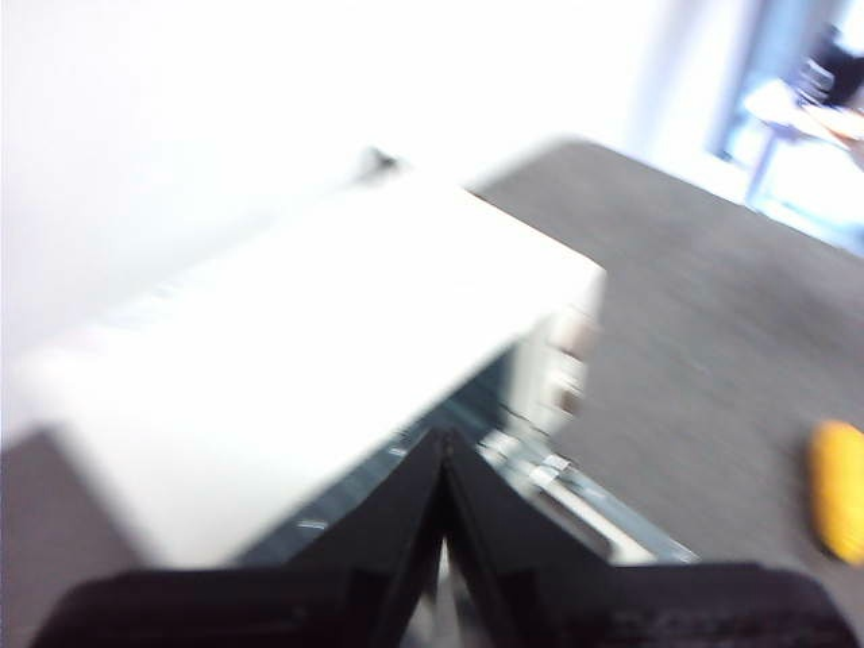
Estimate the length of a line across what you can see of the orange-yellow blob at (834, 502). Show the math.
Physical size ≈ 12.8 cm
Edge pixels: (834, 420), (834, 556)
Size in the image = 556 - 420 = 136 px
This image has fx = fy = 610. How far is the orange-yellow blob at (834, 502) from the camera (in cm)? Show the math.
Depth = focal length * physical size / size in the image = 610 * 12.8 / 136 = 57.4 cm
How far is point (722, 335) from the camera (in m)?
0.71
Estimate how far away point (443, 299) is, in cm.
44.9
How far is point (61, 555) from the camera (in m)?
0.53
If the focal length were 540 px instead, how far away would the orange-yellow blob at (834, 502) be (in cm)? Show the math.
Depth = focal length * physical size / size in the image = 540 * 12.8 / 136 = 50.8 cm
